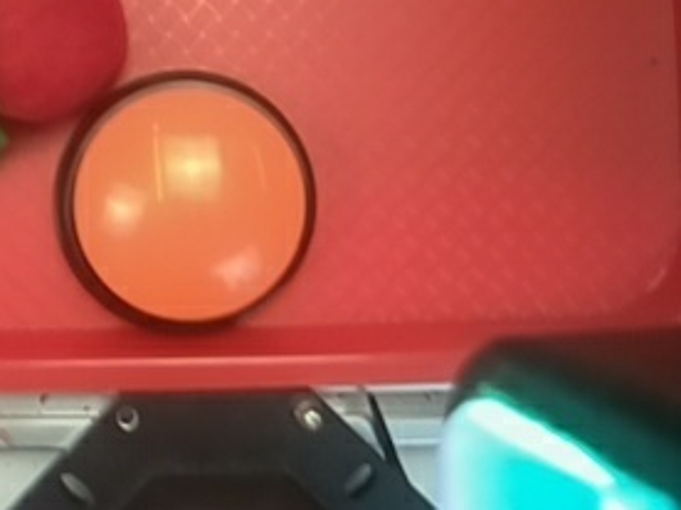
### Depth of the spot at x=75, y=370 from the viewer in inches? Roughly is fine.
10 inches

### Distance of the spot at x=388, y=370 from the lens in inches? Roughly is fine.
11 inches

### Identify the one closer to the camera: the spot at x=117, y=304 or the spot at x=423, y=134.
the spot at x=117, y=304

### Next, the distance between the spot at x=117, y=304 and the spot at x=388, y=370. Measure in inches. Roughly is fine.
4 inches

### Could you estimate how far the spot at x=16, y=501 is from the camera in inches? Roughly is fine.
11 inches

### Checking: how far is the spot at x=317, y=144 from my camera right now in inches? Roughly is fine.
11 inches

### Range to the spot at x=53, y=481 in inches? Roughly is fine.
10 inches

